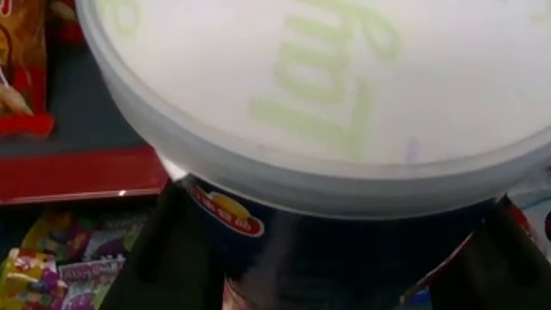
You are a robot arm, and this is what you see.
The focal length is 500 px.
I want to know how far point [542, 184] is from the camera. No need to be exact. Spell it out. seventy-eight centimetres
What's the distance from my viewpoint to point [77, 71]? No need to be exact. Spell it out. forty-nine centimetres
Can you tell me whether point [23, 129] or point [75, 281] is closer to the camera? point [23, 129]
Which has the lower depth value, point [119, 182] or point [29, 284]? point [119, 182]
